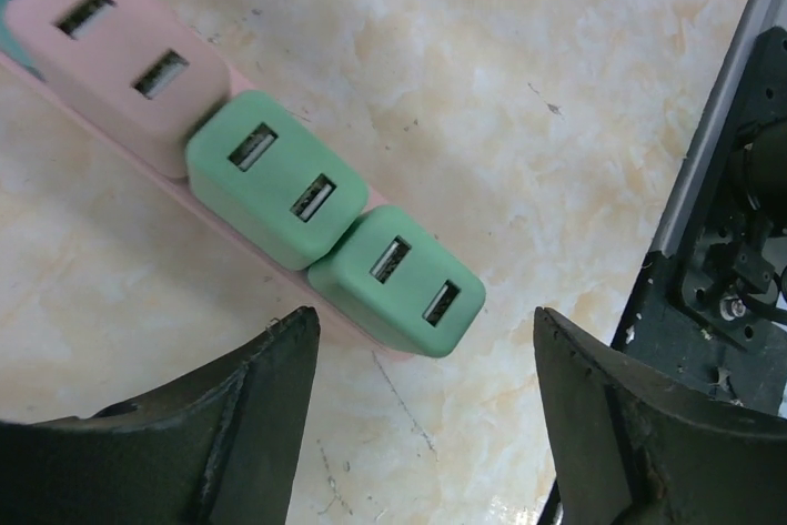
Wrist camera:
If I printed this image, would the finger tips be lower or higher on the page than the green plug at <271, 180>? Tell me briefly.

The finger tips are lower in the image.

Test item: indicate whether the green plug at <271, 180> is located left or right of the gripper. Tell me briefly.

That's left.

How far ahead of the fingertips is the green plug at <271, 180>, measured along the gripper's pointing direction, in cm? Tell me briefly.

Roughly 0.5 cm ahead of the tips.

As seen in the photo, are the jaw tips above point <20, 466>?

Yes.

